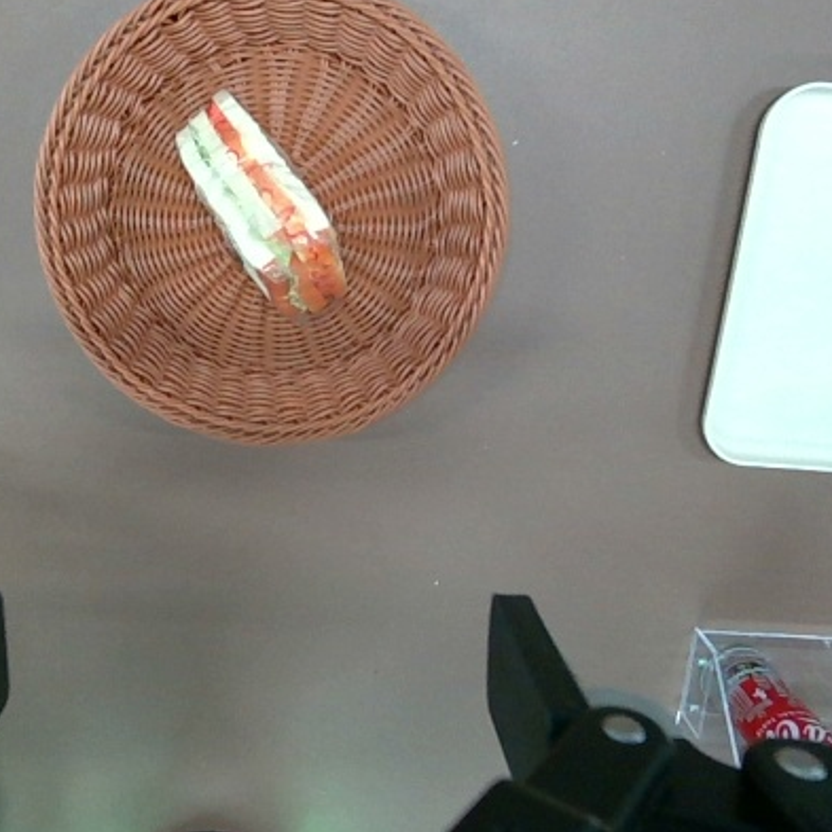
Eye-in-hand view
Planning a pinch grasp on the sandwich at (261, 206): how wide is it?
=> Somewhere near 0.051 m.
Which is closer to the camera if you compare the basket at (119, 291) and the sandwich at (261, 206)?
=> The sandwich is closer to the camera.
